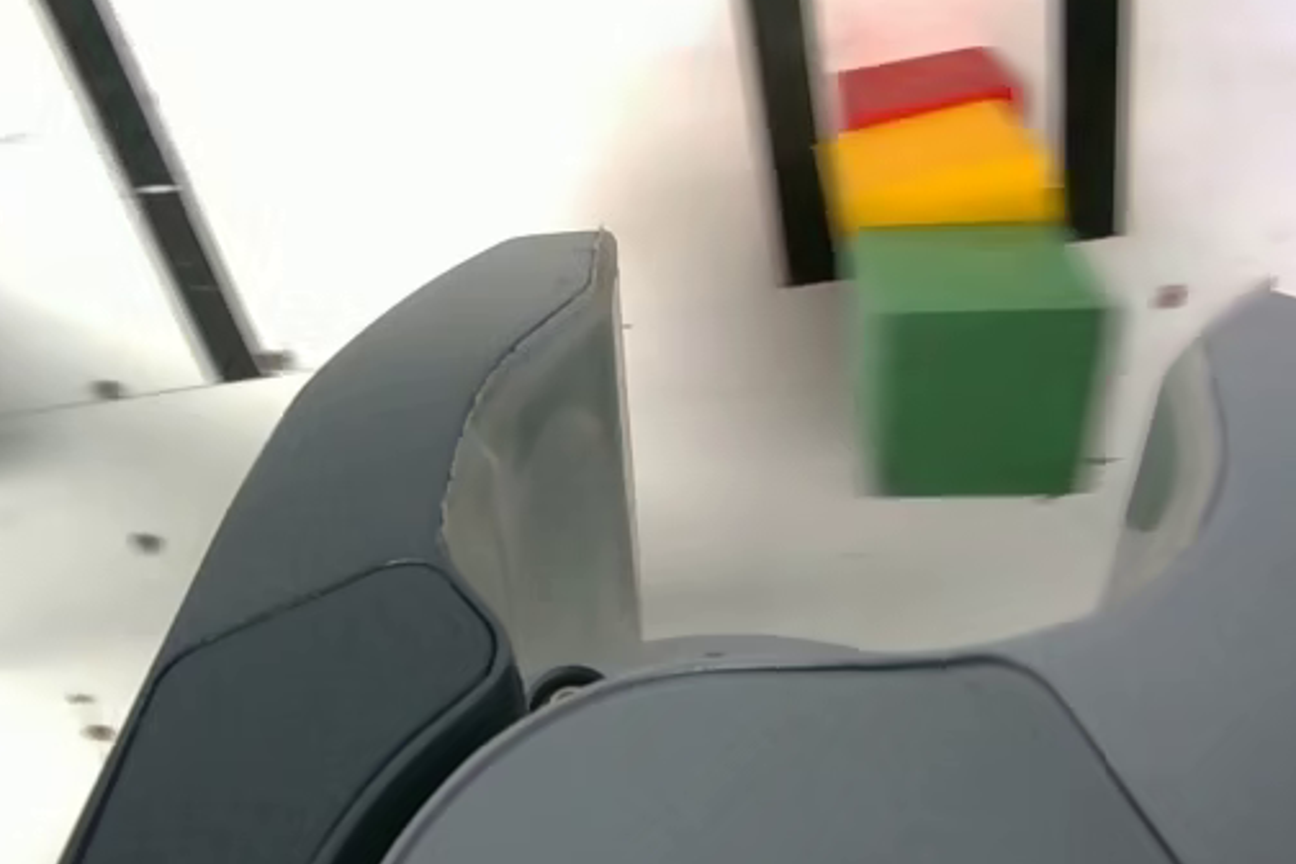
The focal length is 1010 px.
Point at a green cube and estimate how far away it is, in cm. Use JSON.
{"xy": [981, 327], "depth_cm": 17.3}
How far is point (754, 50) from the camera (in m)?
0.27
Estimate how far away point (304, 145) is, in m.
0.29
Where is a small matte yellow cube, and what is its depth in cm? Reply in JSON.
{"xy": [963, 165], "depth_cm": 20.4}
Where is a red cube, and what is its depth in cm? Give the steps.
Location: (929, 83)
Edge pixels: (840, 96), (1012, 78)
Apparent size = sqrt((1012 - 840)^2 + (96 - 78)^2) = 173 px
Actual size ≈ 4.1 cm
Distance = focal length * actual size / apparent size = 1010 * 4.1 / 173 = 23.9 cm
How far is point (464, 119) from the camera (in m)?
0.28
